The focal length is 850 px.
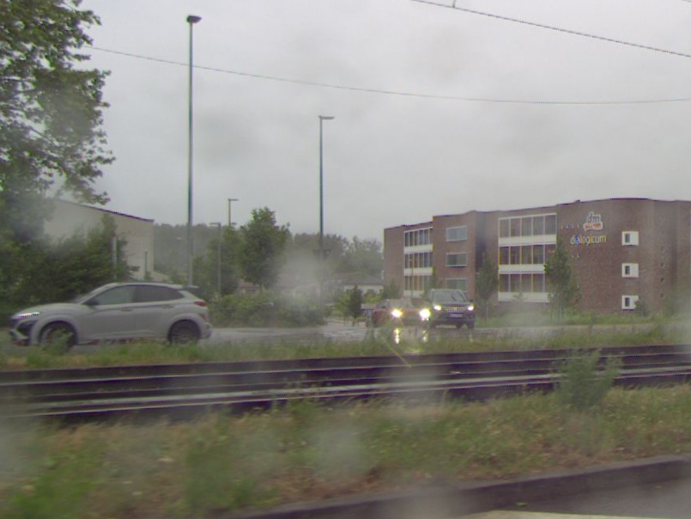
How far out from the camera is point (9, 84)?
28421 mm

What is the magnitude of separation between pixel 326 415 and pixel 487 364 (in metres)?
7.71

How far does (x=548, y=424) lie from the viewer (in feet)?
22.5

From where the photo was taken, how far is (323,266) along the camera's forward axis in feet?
123

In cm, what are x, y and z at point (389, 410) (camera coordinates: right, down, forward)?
(37, 117, 687)

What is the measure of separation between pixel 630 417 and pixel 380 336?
8.21m

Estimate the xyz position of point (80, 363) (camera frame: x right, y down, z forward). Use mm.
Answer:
(-3748, 1463, 13024)

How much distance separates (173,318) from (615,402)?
1401cm

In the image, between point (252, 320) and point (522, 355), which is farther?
point (252, 320)

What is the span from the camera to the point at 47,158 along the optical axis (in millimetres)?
28433

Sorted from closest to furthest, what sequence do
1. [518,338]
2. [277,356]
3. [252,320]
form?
[277,356] < [518,338] < [252,320]

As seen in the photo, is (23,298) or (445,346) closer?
(445,346)

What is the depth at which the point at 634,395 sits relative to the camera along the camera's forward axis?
8.09 meters

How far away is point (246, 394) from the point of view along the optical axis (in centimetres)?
1039

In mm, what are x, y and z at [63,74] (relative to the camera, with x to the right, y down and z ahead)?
(-8381, -5377, 27529)

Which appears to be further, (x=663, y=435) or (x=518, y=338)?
(x=518, y=338)

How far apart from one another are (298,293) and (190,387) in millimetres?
23034

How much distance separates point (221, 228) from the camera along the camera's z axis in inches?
2072

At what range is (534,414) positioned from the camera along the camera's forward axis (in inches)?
289

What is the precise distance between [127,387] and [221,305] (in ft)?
27.8

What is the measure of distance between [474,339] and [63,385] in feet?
23.8

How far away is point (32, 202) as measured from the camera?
38.5 metres

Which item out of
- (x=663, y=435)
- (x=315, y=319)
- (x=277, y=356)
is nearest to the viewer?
(x=663, y=435)
